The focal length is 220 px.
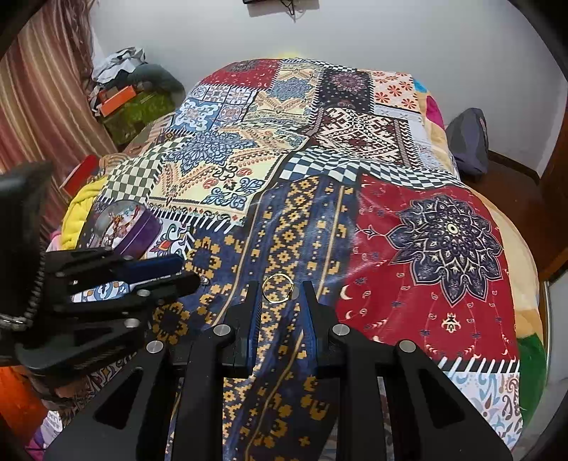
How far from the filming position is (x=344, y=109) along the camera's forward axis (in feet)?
1.43

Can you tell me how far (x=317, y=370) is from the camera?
2.54 inches

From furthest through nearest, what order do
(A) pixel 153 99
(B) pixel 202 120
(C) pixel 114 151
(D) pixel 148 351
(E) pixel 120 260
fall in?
(C) pixel 114 151 > (A) pixel 153 99 > (B) pixel 202 120 > (E) pixel 120 260 > (D) pixel 148 351

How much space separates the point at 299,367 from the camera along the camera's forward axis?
0.415ft

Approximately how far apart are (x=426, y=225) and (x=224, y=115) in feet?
1.80

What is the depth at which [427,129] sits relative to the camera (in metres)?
0.39

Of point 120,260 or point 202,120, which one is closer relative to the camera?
point 120,260

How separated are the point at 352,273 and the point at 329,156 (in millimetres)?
177

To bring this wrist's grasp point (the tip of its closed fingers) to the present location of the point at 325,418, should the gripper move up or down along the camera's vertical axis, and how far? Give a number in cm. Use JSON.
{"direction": "down", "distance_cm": 6.0}

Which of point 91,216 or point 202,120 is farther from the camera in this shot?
point 202,120

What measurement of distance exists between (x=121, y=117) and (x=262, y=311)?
1720mm

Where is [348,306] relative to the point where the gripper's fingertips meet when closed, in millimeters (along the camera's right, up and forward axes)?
(50, -14, 14)

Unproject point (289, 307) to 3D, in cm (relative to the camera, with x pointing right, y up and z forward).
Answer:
(1.0, -5.8, 16.7)

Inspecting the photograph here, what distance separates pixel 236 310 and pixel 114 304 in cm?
7.7

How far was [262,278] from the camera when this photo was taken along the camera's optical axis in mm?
183

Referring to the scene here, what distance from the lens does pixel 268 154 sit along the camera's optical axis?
255 mm

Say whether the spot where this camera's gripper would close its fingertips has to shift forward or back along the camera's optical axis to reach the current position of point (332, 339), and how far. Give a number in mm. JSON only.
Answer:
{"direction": "back", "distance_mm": 56}

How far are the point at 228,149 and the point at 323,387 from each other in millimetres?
268

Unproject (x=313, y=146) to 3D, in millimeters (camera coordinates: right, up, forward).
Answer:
(61, 143, 335)

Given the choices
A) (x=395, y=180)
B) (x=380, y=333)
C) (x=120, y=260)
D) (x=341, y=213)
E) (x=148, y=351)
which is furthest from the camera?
(x=395, y=180)

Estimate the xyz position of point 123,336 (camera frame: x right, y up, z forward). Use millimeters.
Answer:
(-78, -52, 83)

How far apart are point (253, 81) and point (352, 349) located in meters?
0.69

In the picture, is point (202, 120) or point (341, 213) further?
point (202, 120)

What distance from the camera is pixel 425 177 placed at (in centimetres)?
25.1

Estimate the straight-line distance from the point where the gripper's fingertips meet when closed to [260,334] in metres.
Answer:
0.05

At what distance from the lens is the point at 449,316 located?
99 millimetres

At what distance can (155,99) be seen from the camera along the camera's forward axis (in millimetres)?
1248
